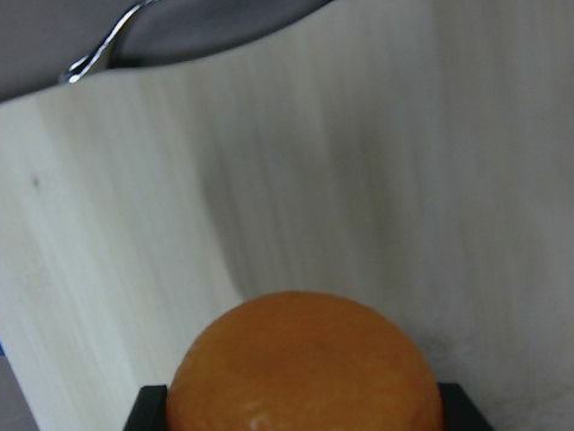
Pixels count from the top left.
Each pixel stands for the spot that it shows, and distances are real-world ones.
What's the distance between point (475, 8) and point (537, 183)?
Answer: They're about 57 mm apart.
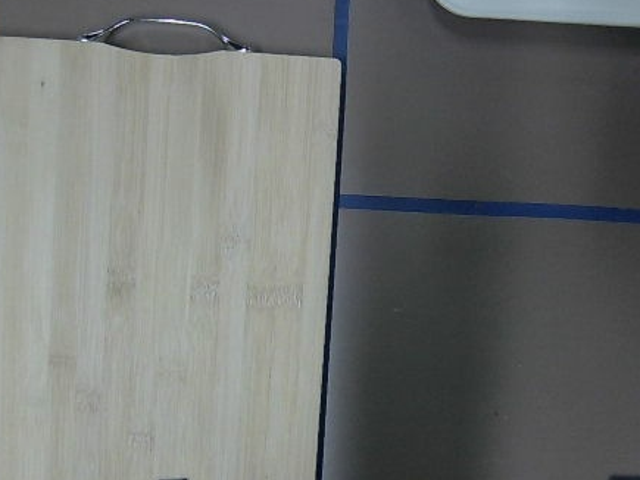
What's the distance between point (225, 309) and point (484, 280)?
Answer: They're about 180 mm apart.
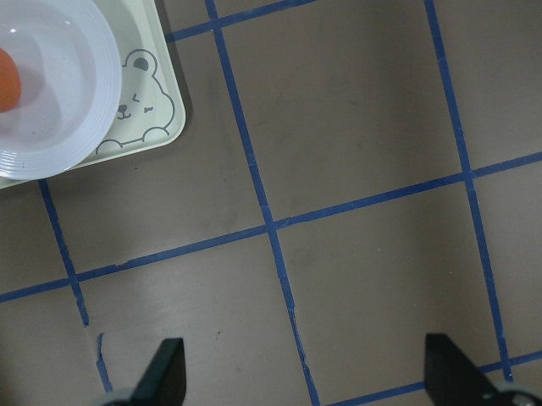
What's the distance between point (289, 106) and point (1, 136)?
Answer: They're about 332 mm apart.
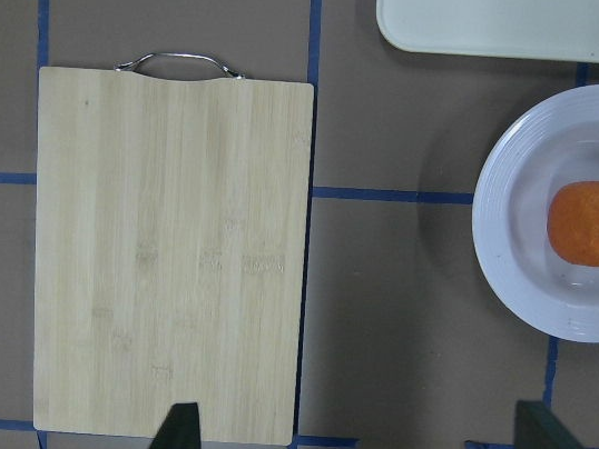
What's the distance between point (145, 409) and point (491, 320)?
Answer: They're about 330 mm apart.
